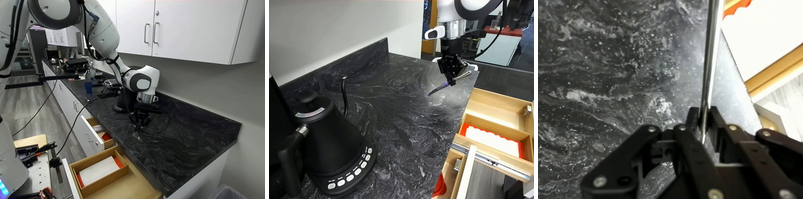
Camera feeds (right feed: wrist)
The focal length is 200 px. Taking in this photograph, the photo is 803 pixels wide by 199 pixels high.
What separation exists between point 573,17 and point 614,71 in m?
0.063

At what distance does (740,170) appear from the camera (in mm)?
95

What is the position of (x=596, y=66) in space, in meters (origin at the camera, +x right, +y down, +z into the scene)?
(-0.076, -0.034, 0.207)

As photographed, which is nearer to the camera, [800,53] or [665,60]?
[665,60]

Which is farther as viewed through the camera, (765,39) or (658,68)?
(765,39)

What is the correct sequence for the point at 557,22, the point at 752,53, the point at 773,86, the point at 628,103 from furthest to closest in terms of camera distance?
the point at 752,53 > the point at 773,86 > the point at 628,103 > the point at 557,22

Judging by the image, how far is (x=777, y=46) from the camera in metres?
0.396

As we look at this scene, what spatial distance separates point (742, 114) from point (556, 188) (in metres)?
0.246

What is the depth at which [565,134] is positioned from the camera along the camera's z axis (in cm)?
22.0

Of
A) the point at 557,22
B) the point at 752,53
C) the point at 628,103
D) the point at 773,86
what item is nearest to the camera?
the point at 557,22

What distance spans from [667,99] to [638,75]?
44 millimetres

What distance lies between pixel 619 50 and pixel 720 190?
0.175 metres

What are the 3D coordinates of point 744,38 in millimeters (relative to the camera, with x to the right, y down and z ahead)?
(136, -114, 379)

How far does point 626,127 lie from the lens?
23.4 centimetres

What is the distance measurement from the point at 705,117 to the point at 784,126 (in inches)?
10.26

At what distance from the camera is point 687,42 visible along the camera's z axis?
0.728 ft

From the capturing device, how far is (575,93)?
210 mm

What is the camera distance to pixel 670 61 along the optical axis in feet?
0.734

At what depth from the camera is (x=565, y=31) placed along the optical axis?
0.630 ft

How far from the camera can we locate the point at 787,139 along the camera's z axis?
11.7 cm

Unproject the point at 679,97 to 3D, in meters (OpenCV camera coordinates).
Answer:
(0.010, -0.003, 0.238)

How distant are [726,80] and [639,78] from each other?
10.4 cm

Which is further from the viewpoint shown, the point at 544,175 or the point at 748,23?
the point at 748,23
